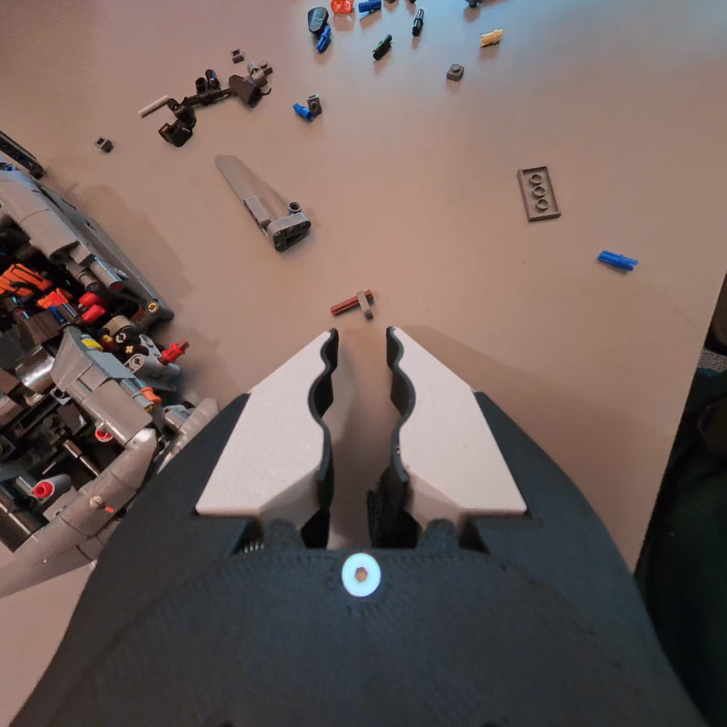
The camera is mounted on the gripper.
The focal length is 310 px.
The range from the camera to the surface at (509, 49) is 19.0 cm.
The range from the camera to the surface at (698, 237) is 15.2 cm.
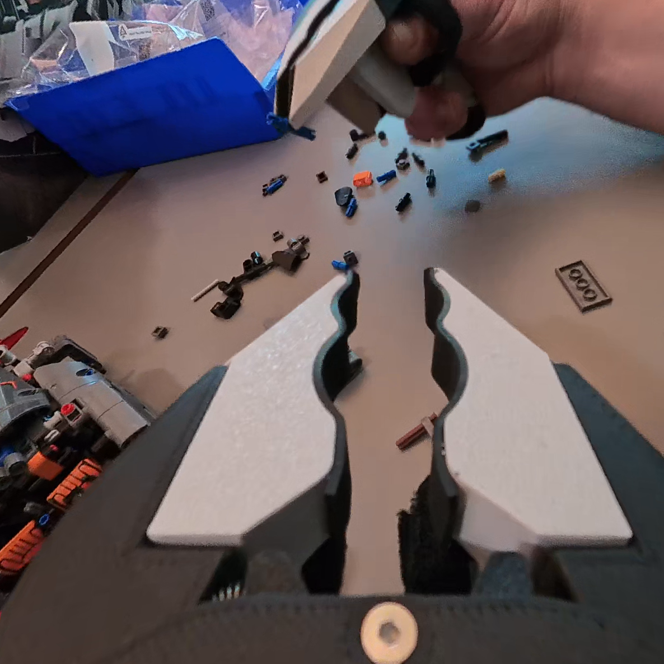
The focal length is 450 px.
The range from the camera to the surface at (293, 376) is 9.3 cm.
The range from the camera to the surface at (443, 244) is 28.4 cm.
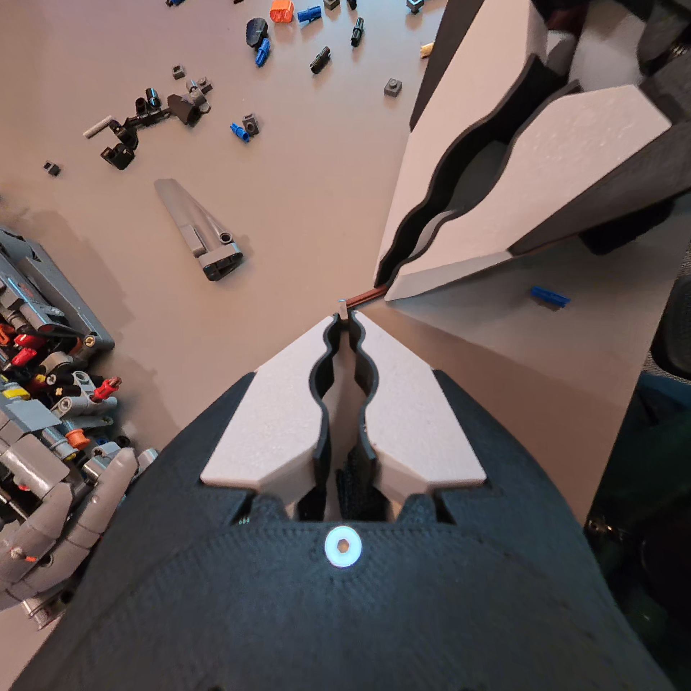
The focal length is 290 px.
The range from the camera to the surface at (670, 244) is 13.6 cm.
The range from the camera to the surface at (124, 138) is 19.5 cm.
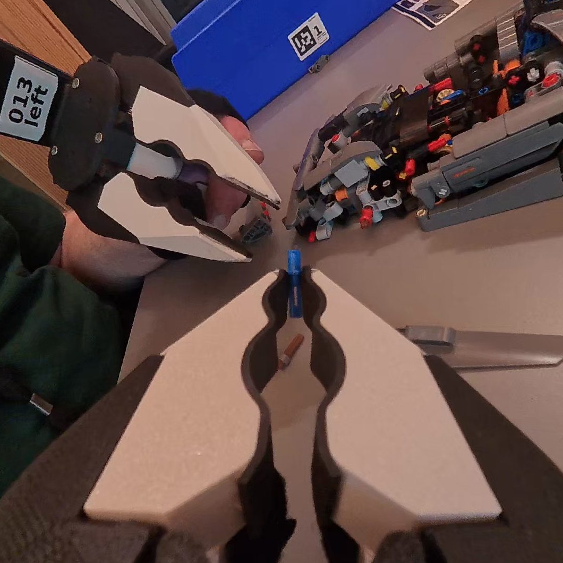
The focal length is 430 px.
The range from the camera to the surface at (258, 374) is 9.9 cm.
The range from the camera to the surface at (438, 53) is 37.9 cm.
